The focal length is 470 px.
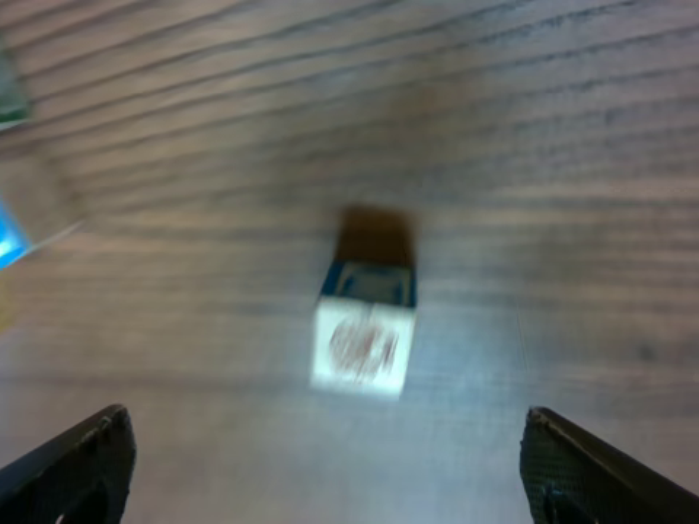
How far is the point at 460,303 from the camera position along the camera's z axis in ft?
0.55

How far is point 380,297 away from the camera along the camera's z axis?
145 millimetres

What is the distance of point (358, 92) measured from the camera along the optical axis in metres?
0.14

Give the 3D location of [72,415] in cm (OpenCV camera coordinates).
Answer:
(-13.4, 7.4, 22.0)

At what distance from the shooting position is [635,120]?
138mm

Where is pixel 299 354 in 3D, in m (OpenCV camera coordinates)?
(-0.020, 0.037, 0.187)

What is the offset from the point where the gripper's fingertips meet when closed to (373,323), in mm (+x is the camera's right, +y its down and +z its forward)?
(12, -16, 47)

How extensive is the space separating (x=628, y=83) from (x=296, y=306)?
126mm

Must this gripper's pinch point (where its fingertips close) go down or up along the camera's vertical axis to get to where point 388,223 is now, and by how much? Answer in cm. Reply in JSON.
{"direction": "up", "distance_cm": 4.7}

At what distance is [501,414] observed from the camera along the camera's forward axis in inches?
7.33

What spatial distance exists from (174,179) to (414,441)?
0.462ft

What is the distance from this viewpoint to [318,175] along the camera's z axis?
0.16 metres

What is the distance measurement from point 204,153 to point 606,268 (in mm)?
138

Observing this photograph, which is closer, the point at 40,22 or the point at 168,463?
the point at 40,22

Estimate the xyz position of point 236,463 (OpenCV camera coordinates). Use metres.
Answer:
(-0.053, 0.094, 0.218)

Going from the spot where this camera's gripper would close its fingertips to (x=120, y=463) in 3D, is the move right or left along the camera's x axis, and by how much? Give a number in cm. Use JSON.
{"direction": "left", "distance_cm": 3.9}

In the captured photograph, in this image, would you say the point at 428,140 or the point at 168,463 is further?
the point at 168,463

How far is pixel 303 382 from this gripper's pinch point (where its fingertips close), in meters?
0.10

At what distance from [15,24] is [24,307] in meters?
0.11

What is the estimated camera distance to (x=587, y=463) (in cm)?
7.4

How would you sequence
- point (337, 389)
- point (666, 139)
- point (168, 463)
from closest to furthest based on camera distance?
point (666, 139), point (337, 389), point (168, 463)

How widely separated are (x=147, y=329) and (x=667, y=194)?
192 millimetres

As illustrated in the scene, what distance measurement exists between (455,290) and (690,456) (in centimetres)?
11.2

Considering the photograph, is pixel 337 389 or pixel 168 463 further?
pixel 168 463

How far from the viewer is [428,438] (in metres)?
0.20

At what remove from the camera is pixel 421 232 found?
0.16m

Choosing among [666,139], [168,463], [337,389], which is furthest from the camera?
[168,463]
